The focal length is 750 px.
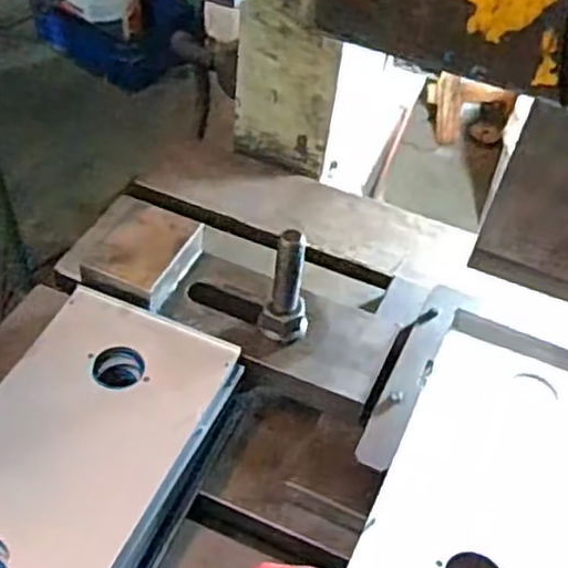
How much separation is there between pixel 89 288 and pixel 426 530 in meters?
0.320

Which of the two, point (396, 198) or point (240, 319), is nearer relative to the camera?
point (240, 319)

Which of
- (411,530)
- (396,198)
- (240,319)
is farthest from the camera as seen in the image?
(396,198)

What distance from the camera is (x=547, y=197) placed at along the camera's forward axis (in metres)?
0.441

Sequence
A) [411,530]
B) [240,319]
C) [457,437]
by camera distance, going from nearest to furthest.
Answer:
[411,530], [457,437], [240,319]

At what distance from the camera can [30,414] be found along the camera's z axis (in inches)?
20.51

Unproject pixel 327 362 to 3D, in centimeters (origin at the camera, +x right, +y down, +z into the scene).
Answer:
(3.4, 6.4, 59.5)

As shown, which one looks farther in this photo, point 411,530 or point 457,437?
point 457,437

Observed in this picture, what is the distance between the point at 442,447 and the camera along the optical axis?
1.756ft

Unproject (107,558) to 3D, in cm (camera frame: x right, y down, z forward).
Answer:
(-11.1, 17.3, 45.0)

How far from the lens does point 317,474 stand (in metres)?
0.559

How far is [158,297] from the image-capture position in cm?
59.7

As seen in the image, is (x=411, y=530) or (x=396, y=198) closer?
(x=411, y=530)

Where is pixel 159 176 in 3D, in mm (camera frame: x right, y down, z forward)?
(-137, -116, 841)

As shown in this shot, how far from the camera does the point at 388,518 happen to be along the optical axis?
48.7 cm

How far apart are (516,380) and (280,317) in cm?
19.2

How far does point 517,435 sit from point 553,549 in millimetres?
93

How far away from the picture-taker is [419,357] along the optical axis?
1.933ft

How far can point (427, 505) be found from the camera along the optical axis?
0.498 m

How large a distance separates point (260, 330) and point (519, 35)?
43.1 cm

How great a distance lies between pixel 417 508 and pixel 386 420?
0.073 m

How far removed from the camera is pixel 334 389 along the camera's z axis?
0.579 m
